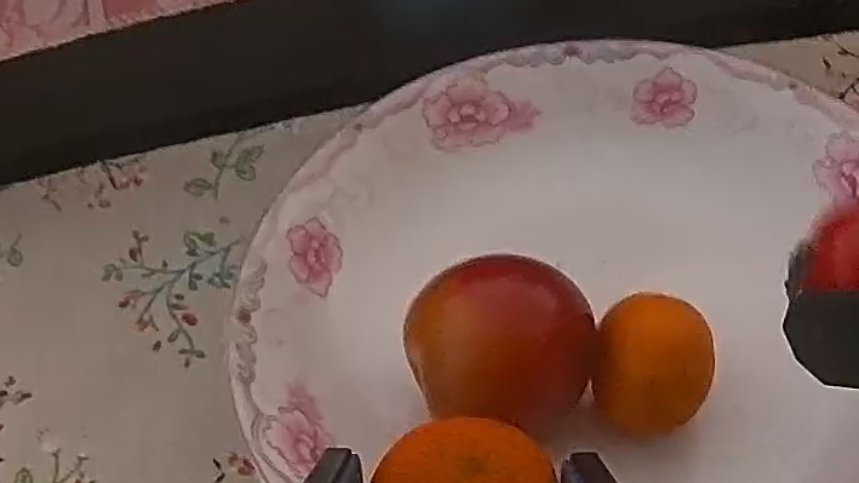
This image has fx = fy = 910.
- If this photo were cropped to just its left half, would most of the small orange at [652, 360] survive the crop?
- no
- Project the centers of the small orange at [652, 360] and the red-orange tomato at [498, 343] onto the image's horizontal axis. Which end of the resulting interval, right or left, comes from the red-orange tomato at [498, 343]?
- left
